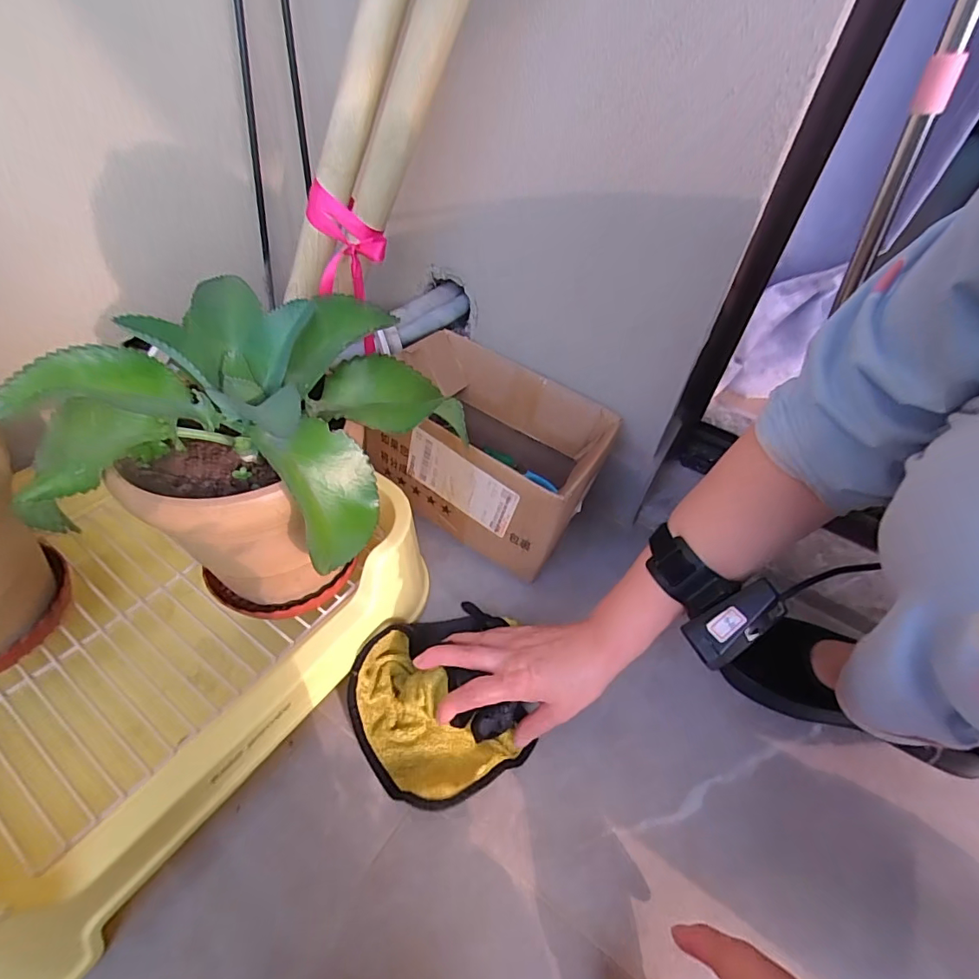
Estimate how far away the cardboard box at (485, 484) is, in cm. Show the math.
Edges: (397, 356), (606, 460)
True size ≈ 26.3 cm
Size in the image = sqrt((606 - 397)^2 + (460 - 356)^2) = 233 px
Focal length ≈ 500 px
Distance from the camera = focal length * true size / size in the image = 500 * 26.3 / 233 = 56.4 cm
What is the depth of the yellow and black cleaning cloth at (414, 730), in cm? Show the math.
Edges: (399, 621), (453, 805)
True size ≈ 16.8 cm
Size in the image = sqrt((453 - 399)^2 + (805 - 621)^2) = 192 px
Distance from the camera = focal length * true size / size in the image = 500 * 16.8 / 192 = 43.8 cm
